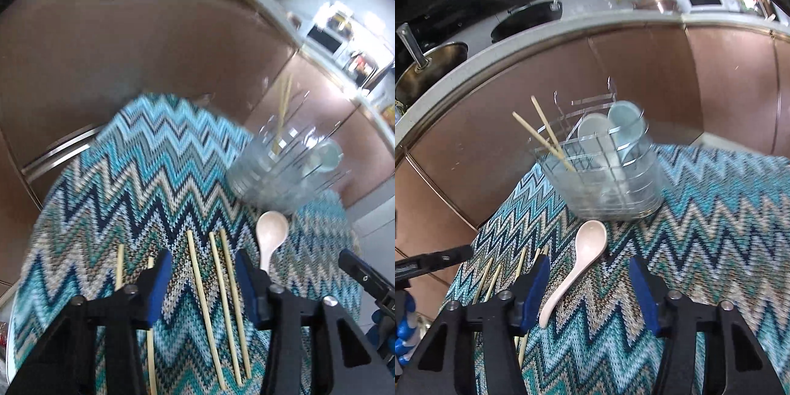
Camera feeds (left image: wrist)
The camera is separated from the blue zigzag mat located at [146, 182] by 226 mm.
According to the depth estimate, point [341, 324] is 44 mm from the camera.
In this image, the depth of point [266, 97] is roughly 947 mm.
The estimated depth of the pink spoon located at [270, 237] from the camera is 238 mm.
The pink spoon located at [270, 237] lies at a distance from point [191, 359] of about 185 mm.
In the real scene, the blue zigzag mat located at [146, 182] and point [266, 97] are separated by 1039 mm, point to point.
